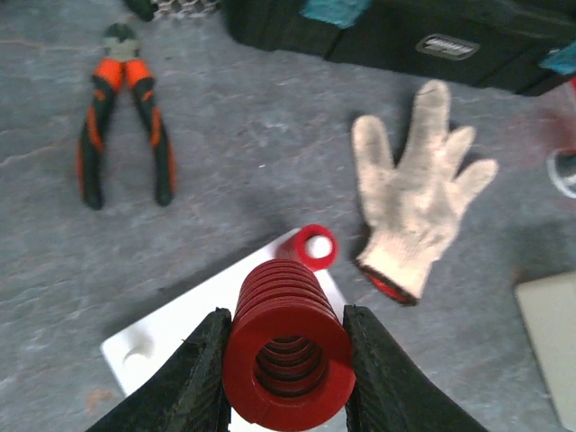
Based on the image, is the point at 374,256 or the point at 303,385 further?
the point at 374,256

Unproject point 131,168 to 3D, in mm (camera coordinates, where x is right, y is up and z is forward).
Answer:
(-126, 40, 272)

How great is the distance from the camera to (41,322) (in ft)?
0.74

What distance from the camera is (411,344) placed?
0.30 meters

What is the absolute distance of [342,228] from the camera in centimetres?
31.2

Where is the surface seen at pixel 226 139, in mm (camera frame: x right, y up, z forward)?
(-58, 69, 303)

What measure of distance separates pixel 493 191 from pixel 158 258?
345mm

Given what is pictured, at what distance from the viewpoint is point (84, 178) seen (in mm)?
246

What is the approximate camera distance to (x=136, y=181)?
271mm

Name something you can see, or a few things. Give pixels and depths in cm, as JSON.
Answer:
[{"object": "small red spring", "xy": [311, 247], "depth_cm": 22.4}, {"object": "large spring", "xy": [288, 355], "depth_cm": 9.5}, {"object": "white base plate", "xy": [157, 346], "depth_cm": 23.0}]

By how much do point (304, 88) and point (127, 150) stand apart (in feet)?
0.57

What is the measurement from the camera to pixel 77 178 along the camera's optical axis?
0.848 ft

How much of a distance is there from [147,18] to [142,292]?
0.775 ft

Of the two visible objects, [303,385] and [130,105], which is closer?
[303,385]

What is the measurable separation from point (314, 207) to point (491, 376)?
0.22 meters

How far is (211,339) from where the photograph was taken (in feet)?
0.25

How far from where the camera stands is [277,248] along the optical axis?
0.904 ft

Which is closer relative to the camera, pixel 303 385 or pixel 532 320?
pixel 303 385
